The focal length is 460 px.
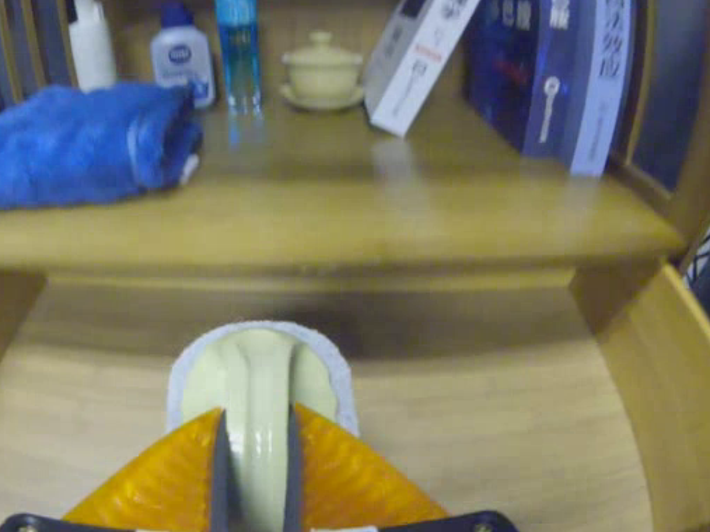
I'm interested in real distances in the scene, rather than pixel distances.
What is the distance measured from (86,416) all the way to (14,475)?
7.1 centimetres

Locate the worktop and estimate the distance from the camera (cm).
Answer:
[307, 235], 25.2 cm

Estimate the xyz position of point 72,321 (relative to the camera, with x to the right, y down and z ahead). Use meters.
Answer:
(-0.221, 0.055, 0.313)

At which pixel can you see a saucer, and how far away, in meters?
(324, 105), 0.413 meters

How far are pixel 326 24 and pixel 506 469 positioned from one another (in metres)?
0.506

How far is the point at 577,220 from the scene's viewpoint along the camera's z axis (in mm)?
285

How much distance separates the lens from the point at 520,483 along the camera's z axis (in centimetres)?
24.0

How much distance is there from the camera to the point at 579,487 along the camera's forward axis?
0.769 feet

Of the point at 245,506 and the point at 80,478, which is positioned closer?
the point at 245,506

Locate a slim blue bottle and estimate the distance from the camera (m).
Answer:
(238, 46), 0.377 m

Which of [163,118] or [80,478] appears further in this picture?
[163,118]

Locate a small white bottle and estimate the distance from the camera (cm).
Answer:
(181, 53), 38.1 cm

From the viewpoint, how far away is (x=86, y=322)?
315mm

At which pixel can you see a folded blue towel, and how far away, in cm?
(74, 144), 23.4 cm

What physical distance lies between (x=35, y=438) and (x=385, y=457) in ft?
0.732

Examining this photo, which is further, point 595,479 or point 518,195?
point 518,195

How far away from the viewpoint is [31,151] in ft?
0.749

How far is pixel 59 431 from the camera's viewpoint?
233 mm

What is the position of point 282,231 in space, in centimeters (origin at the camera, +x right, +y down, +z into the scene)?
(-4.0, -2.2, 25.3)

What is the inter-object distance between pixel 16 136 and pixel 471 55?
0.445m

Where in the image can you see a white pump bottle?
(90, 38)

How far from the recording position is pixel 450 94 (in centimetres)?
50.0

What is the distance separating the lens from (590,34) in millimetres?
269
